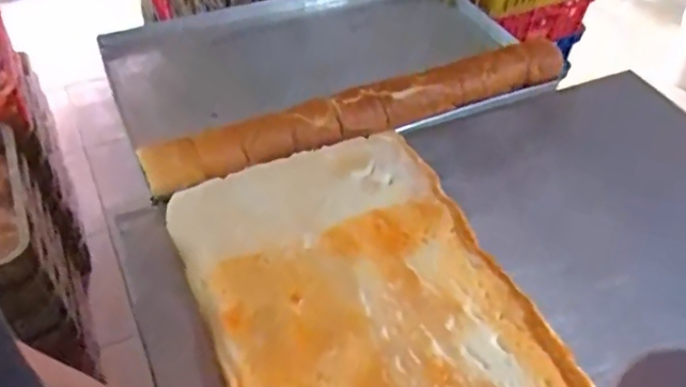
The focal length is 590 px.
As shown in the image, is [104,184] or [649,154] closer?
[649,154]

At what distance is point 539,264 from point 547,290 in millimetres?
47

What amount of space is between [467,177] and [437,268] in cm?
37.9

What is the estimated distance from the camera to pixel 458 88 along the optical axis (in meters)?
0.978

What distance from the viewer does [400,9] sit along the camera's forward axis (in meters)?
1.274

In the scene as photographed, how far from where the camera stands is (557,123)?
3.272 ft

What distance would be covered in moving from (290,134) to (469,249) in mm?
298

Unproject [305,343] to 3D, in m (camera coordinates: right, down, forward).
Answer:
(-0.041, 0.163, 0.643)

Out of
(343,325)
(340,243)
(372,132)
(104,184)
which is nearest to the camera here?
(343,325)

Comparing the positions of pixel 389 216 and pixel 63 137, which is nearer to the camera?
pixel 389 216

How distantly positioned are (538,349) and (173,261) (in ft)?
1.508

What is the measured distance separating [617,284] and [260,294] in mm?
611

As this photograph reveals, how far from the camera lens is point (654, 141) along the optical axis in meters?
0.925

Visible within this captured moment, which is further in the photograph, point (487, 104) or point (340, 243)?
point (487, 104)

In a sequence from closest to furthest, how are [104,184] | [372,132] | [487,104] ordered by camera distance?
[372,132], [487,104], [104,184]

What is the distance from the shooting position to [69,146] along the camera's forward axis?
2.230 m

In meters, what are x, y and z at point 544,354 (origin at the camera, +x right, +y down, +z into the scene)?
(0.221, 0.176, 0.650)

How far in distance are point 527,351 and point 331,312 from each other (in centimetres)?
22.1

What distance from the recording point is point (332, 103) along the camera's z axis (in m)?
0.887

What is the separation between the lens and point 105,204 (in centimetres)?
213.1

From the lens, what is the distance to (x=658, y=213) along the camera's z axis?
0.932 metres

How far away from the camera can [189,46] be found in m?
1.287

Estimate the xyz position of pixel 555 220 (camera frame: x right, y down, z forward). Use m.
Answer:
(0.367, 0.047, 1.024)
